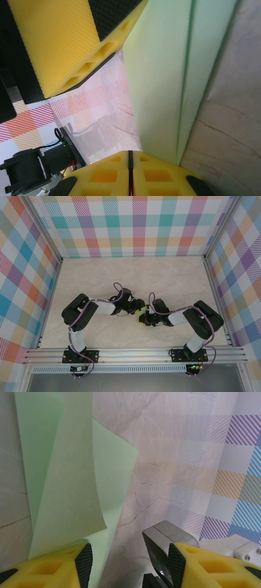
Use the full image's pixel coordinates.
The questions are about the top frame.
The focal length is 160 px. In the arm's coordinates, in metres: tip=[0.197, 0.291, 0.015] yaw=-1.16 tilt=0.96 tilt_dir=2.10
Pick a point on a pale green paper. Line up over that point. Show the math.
Pale green paper: pixel (163, 81)
Where the gripper would land: (142, 152)
Offset right in the image ≈ 0.012 m
Offset up in the image ≈ 0.052 m
Image right, in the arm's axes = (cos(yaw), sin(yaw)) = (cos(-1.16), sin(-1.16)) = (0.399, -0.917)
Image up, in the arm's axes = (-sin(yaw), cos(yaw)) = (0.917, 0.399)
Move = offset right * image right + offset up * image up = 0.012 * (0.399, -0.917) + 0.052 * (0.917, 0.399) = (0.052, 0.010) m
Target = tip + move = (0.197, 0.291) + (0.052, 0.010) = (0.249, 0.301) m
Length of the move = sqrt(0.052^2 + 0.010^2) = 0.053 m
Lined up to begin with (within 0.02 m)? 0.053 >= 0.02, so no
